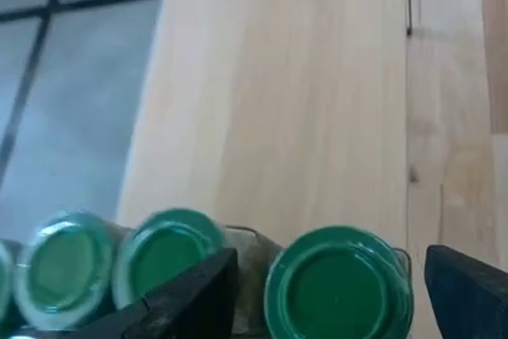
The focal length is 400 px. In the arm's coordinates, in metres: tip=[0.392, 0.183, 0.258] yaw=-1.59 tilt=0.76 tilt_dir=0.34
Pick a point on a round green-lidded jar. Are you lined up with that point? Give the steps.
Round green-lidded jar: at (338, 298)
Going straight down, the gripper lands at: (339, 267)
Offset right in the image ~ -0.001 m
Offset up in the image ~ -0.008 m
Image right, in the arm's axes = (cos(yaw), sin(yaw)) = (cos(-1.59), sin(-1.59)) = (-0.019, -1.000)
Image up, in the arm's axes = (-sin(yaw), cos(yaw)) = (1.000, -0.019)
Move = offset right * image right + offset up * image up = -0.001 * (-0.019, -1.000) + (-0.008) * (1.000, -0.019) = (-0.008, 0.001) m
Goal = tip + move = (0.392, 0.183) + (-0.008, 0.001) = (0.384, 0.184) m
Length of the move = sqrt((-0.008)**2 + 0.001**2) = 0.008 m
Lined up (within 0.02 m)? 0.008 < 0.02, so yes
